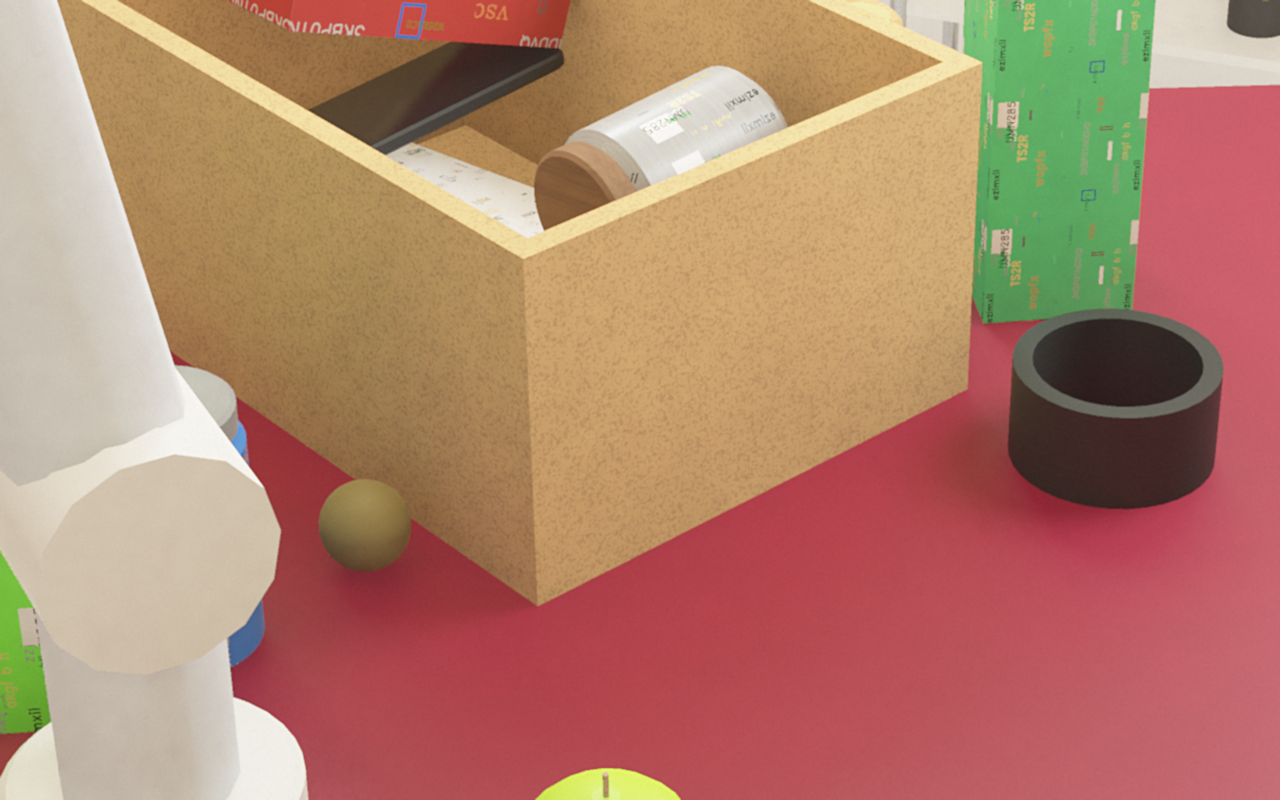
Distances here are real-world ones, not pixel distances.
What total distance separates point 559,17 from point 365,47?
0.13 metres

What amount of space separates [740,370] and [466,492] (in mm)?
130

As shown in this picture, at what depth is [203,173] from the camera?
1442mm

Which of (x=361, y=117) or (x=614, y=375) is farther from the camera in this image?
(x=361, y=117)

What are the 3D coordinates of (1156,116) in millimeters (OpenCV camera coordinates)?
(281, -154, 1725)

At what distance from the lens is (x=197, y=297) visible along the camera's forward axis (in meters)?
1.49

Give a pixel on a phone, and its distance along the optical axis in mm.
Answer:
(435, 91), 1555 mm

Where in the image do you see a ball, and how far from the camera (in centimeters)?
(364, 525), 134.9 centimeters

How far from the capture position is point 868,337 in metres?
1.43

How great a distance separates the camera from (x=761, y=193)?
133.9 centimetres

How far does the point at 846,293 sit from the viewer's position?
4.605ft

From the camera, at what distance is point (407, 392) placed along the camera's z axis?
4.496ft

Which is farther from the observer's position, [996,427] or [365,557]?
[996,427]

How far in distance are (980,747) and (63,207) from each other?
1.462 ft

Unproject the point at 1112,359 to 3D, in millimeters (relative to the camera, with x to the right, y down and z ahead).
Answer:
(218, -19, 1463)

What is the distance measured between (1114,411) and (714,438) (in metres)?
0.17

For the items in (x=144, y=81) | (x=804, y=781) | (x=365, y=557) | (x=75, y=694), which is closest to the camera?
(x=75, y=694)

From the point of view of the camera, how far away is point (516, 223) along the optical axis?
1.52 m

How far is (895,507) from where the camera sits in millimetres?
1409
